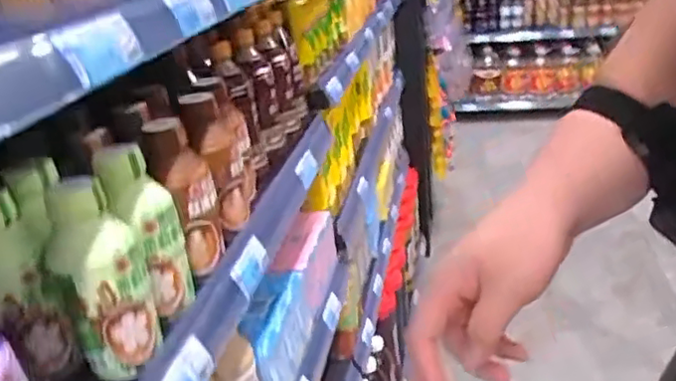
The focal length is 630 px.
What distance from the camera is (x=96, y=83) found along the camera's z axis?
400 mm

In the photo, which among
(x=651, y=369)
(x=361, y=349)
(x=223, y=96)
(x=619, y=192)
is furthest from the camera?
(x=651, y=369)

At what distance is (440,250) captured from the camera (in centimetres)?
234.5

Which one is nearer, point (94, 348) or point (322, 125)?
point (94, 348)

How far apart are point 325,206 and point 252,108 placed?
41.8cm

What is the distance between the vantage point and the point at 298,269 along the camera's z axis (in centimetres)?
95.6

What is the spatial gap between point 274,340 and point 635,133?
1.765 ft

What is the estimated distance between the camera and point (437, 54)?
2.356m

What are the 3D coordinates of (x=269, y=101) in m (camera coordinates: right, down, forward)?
(-0.092, -0.119, 0.850)

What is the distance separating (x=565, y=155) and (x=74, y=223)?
341 mm

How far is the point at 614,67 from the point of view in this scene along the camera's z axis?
0.426 metres

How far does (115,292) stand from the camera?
18.39 inches

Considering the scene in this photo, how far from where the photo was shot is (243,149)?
742 mm

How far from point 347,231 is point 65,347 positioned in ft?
2.555

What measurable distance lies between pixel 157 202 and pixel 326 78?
0.648 meters

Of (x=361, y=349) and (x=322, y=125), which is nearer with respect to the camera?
(x=322, y=125)

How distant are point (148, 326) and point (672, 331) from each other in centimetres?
156.2

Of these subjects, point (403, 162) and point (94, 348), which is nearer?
point (94, 348)

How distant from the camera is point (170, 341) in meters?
0.550

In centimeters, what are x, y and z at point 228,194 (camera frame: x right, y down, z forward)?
(-11.7, 0.4, 67.1)

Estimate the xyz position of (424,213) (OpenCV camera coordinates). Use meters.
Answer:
(0.327, 0.086, 2.336)

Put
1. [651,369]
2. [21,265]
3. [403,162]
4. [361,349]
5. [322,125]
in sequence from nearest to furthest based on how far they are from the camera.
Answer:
[21,265]
[322,125]
[361,349]
[651,369]
[403,162]

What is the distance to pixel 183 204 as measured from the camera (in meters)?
0.578
